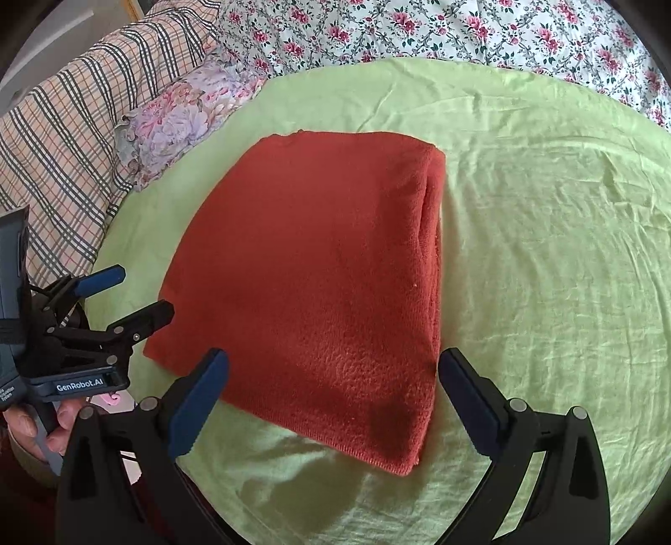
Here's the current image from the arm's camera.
How far is the green sheet located at 545,251 to the point at 394,271?
=> Around 12.4cm
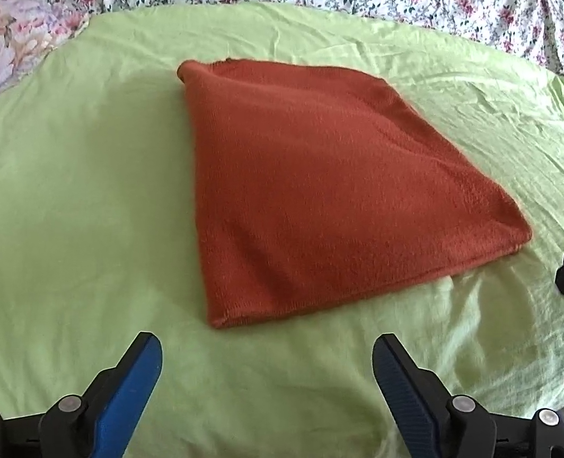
How far is the green sheet located at 35,210 to the rust-red cloth located at 325,196?
=> Around 22.5cm
